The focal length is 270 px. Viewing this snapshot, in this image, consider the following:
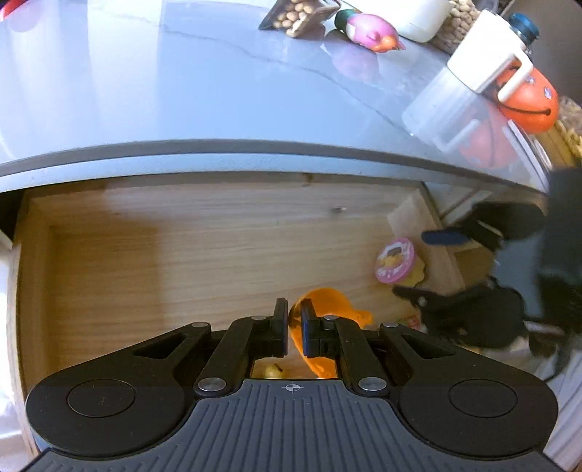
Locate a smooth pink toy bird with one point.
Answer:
(370, 31)

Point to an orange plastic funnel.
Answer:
(329,309)

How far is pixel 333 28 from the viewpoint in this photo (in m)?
0.250

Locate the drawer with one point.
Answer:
(181, 254)
